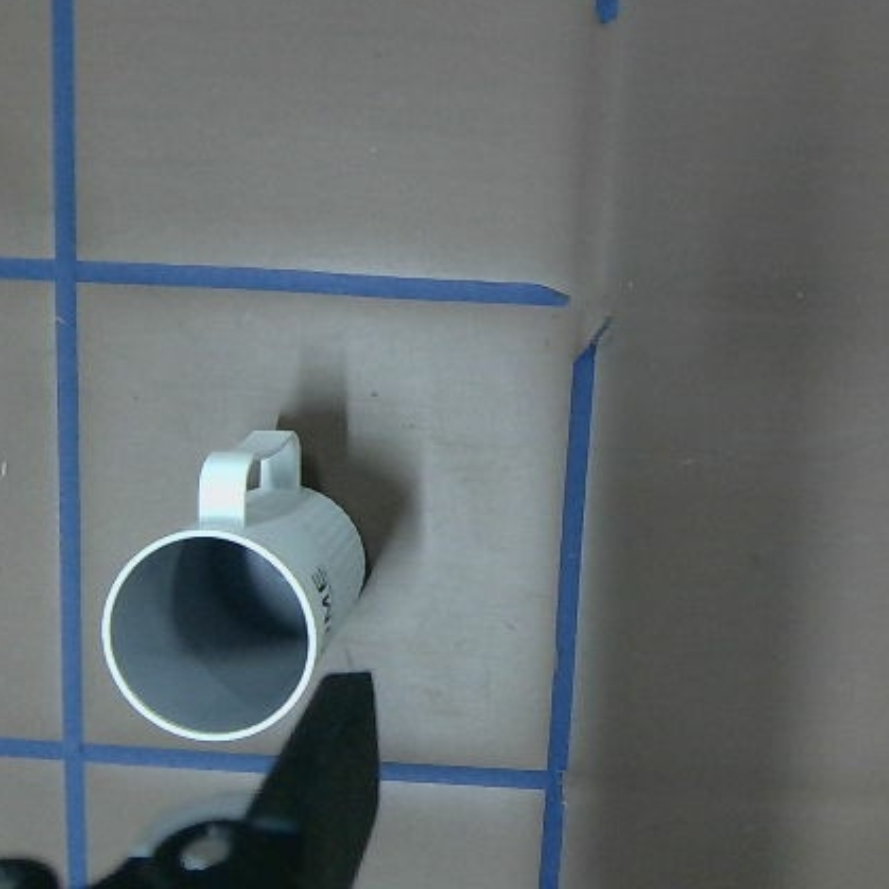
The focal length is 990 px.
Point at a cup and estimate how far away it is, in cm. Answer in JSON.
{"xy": [221, 614], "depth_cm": 46.0}
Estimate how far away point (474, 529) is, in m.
0.471
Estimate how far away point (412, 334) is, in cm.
45.8
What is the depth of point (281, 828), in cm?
10.2
